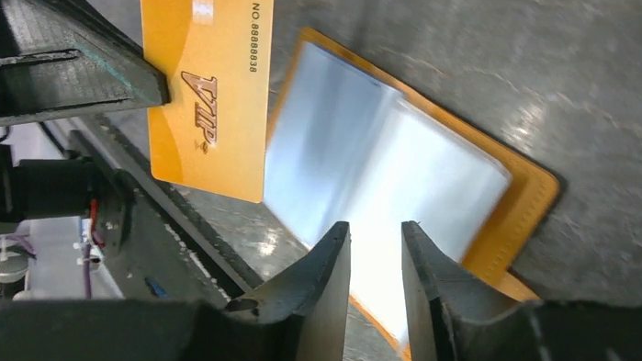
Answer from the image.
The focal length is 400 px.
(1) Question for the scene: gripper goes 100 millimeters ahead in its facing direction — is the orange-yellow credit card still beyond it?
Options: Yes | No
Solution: No
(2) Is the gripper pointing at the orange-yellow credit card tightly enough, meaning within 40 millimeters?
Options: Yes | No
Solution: No
